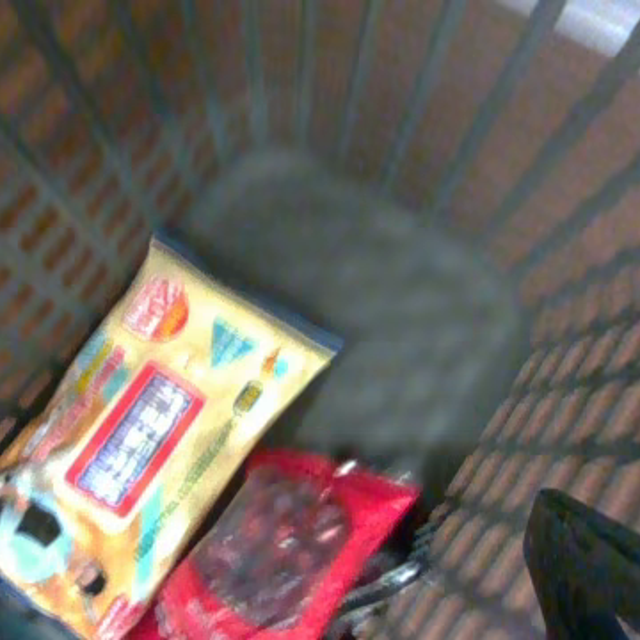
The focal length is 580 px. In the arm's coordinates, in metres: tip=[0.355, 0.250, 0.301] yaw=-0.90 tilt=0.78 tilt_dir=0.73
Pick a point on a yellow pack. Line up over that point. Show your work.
Yellow pack: at (80, 512)
Where the gripper would land: (269, 519)
Error right in the picture ≈ -0.106 m
Error up in the picture ≈ 0.003 m
Picture right, in the arm's axes = (cos(yaw), sin(yaw)) = (cos(-0.90), sin(-0.90)) = (0.622, -0.783)
Picture up, in the arm's axes = (-sin(yaw), cos(yaw)) = (0.783, 0.622)
Move = error right × picture right + error up × picture up = -0.106 × (0.622, -0.783) + 0.003 × (0.783, 0.622) = (-0.064, 0.085) m
Target = tip + move = (0.355, 0.250) + (-0.064, 0.085) = (0.291, 0.335) m
Distance to move = √((-0.064)² + 0.085²) = 0.106 m
Lined up to begin with (within 0.02 m)? 0.106 ≥ 0.02, so no
